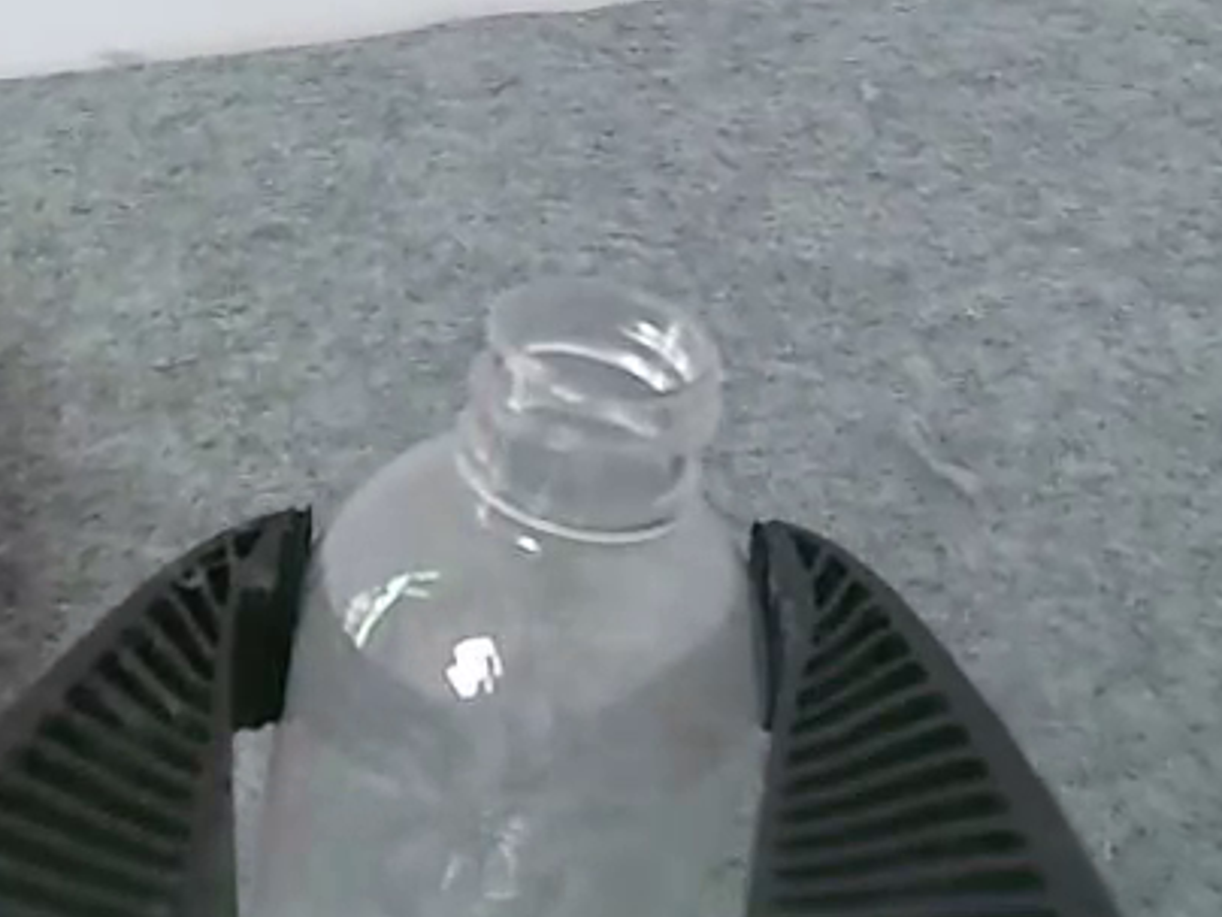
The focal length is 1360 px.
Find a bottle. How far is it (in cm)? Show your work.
Position in the image: (509, 794)
Edge pixels: (297, 640), (751, 640)
Apparent size = 751 - 297 = 454 px
Physical size ≈ 4.2 cm
Depth = focal length × physical size / apparent size = 1360 × 4.2 / 454 = 12.6 cm
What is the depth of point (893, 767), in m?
0.10
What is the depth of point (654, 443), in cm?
12.3
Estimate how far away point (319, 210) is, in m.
0.40
